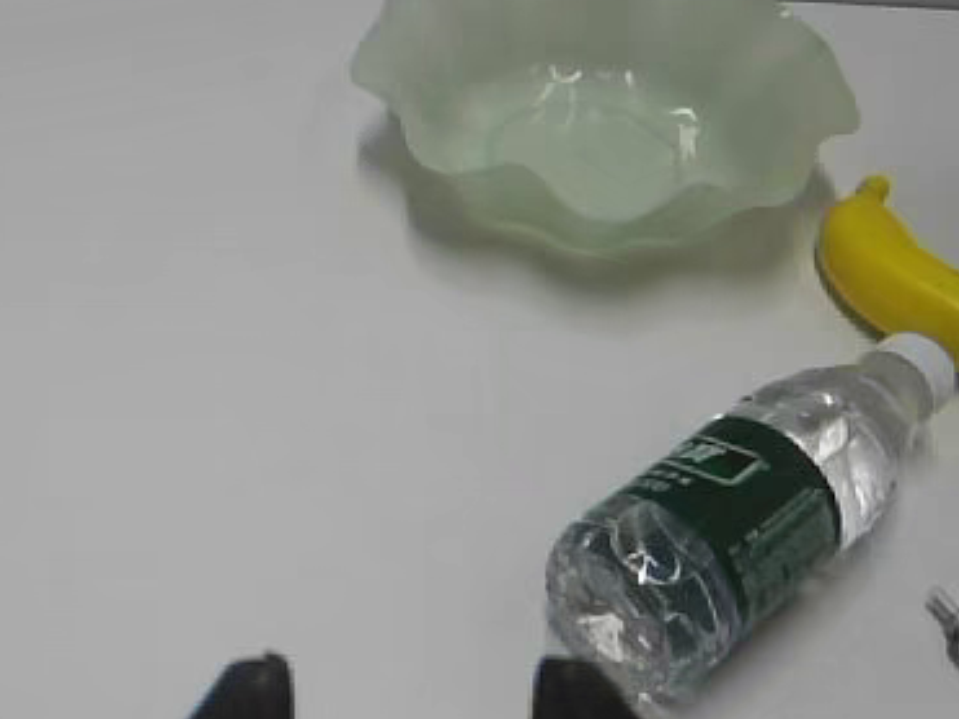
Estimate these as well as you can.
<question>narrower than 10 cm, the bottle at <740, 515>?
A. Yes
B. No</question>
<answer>A. Yes</answer>
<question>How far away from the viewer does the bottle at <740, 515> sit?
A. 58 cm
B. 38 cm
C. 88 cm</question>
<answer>B. 38 cm</answer>
